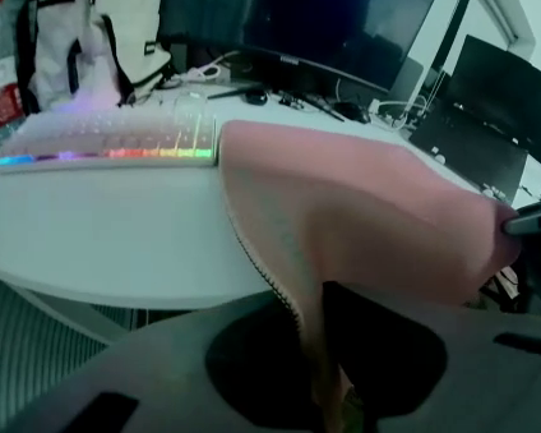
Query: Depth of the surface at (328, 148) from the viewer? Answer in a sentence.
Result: From the viewpoint of this photo, the surface at (328, 148) is 28.9 centimetres away.
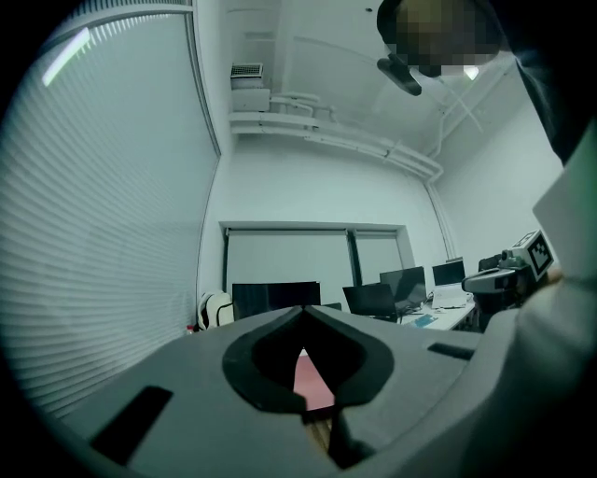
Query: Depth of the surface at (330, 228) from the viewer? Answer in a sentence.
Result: From the viewpoint of this photo, the surface at (330, 228) is 152.9 centimetres away.
